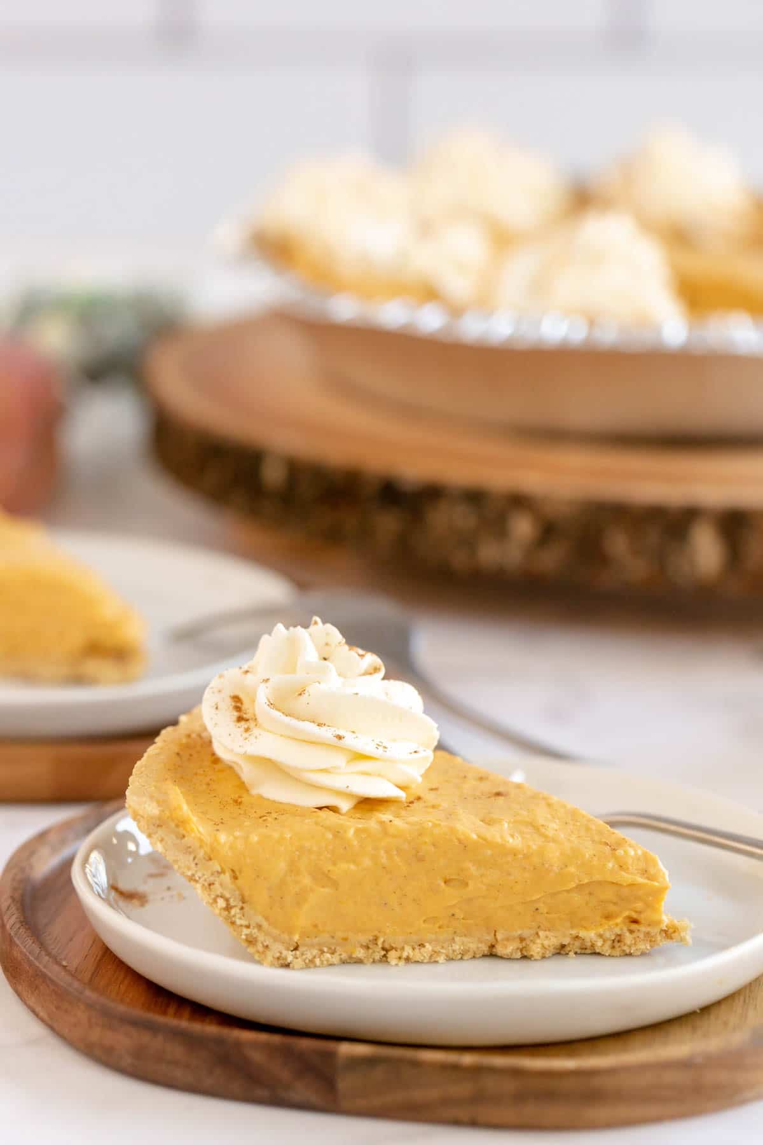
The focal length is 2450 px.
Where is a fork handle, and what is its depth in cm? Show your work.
Position in the image: (478, 717)
Edge pixels: (384, 658), (570, 761)
Span in the image = √((570 - 384)² + (761 - 658)²) = 213 px
Actual span ≈ 5.1 cm
Depth = focal length × actual span / span in the image = 2450 × 5.1 / 213 = 58.7 cm
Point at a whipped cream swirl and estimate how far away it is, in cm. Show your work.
Position in the image: (318, 722)
Edge pixels: (206, 691), (432, 752)
Span in the image = √((432 - 206)² + (752 - 691)²) = 234 px
Actual span ≈ 4.6 cm
Depth = focal length × actual span / span in the image = 2450 × 4.6 / 234 = 48.2 cm
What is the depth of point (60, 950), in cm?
47.2
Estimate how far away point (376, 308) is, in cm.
77.0
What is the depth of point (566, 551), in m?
0.698
